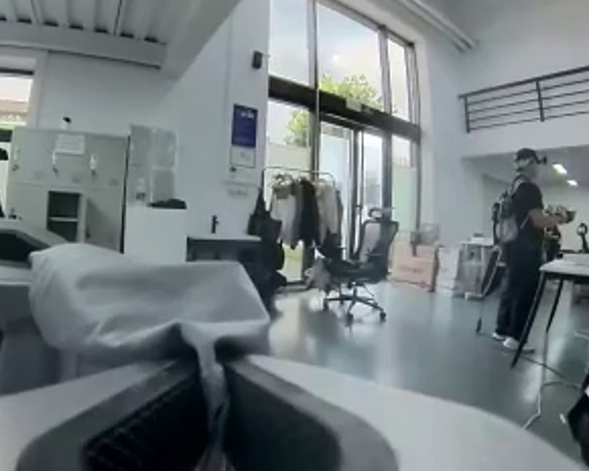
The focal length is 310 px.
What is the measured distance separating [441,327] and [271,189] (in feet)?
7.44

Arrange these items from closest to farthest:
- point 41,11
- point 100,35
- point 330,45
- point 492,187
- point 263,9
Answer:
point 41,11 → point 100,35 → point 263,9 → point 330,45 → point 492,187

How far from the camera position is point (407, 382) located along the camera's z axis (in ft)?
6.56

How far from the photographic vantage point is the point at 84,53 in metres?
1.96

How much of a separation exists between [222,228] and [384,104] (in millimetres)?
3465

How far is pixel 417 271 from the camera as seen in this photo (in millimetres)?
4589

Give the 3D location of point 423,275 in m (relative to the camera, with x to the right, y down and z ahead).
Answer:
(1.883, 0.586, 4.515)

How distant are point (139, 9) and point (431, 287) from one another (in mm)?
4804

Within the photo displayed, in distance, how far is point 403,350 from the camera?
2493 mm

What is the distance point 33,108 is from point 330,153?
3565 millimetres

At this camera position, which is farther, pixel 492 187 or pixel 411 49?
pixel 492 187

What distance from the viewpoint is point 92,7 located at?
1.62 m

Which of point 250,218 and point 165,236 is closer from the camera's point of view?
point 165,236

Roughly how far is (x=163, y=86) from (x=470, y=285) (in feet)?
15.23

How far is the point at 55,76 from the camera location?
1.89 meters

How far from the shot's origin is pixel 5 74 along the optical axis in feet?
5.78

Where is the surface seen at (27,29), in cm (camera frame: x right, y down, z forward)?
(-221.5, -178.6, 159.6)

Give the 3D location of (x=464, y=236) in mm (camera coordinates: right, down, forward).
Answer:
(3208, 67, 5721)

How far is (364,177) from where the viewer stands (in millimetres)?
4587

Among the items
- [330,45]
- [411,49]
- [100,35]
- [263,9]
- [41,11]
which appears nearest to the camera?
[41,11]

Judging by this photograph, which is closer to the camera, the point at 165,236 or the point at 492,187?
the point at 165,236

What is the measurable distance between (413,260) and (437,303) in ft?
3.23

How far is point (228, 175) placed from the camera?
9.808ft
